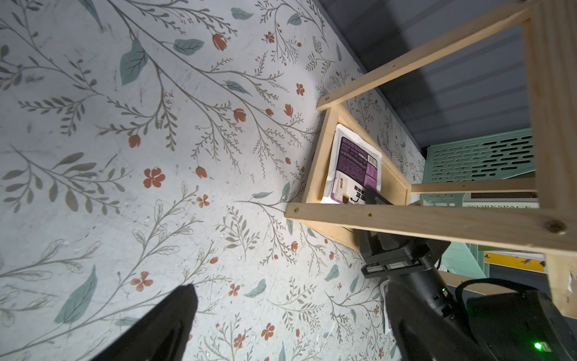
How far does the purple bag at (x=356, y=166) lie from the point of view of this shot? Somewhere near 30.2 cm.
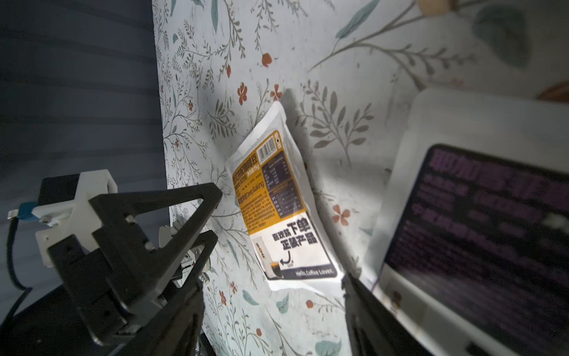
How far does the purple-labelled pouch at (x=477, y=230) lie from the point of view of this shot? Somewhere near 6.8 cm.
